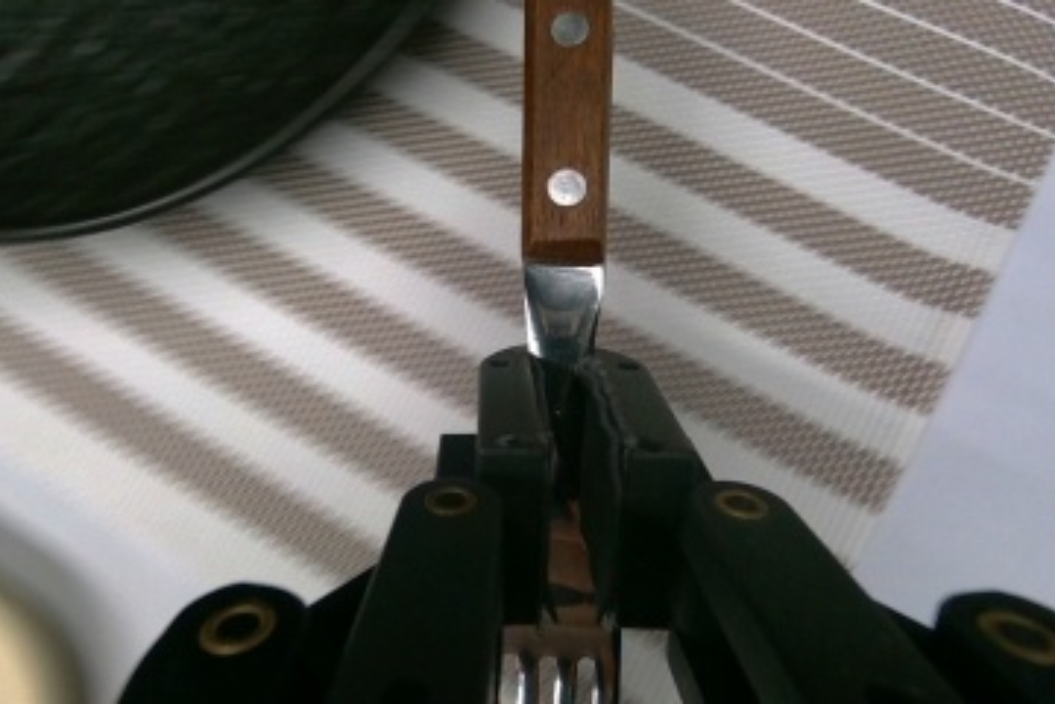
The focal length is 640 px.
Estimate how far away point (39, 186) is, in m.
0.133
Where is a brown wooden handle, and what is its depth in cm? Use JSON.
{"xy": [567, 63], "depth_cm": 8.1}
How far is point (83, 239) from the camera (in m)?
0.153
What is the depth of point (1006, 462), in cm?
13.0
